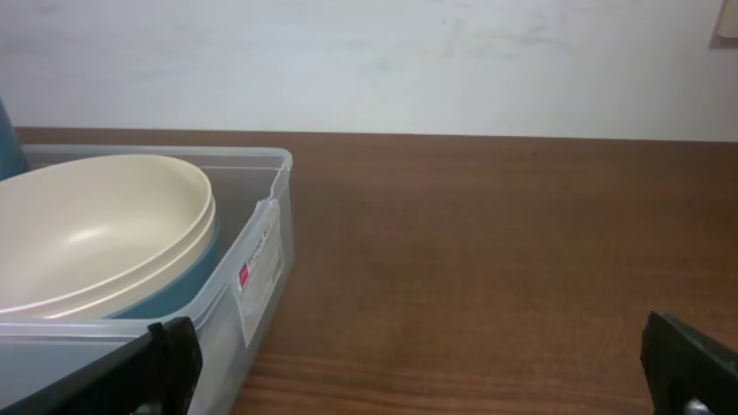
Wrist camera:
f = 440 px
[request] Approach-axis distance from fingertips to the bowl at (x=94, y=220), please. Use inches. Roughly is fine.
[reply] Looks like 9 inches.
[request] For this image, determine the depth of the container at (x=34, y=349). Use inches. Roughly is fine.
[reply] Depth: 8 inches.
[request] What's the spacing between the jaw tips and the white label? Use inches. Roughly is fine.
[reply] Around 9 inches to the white label.
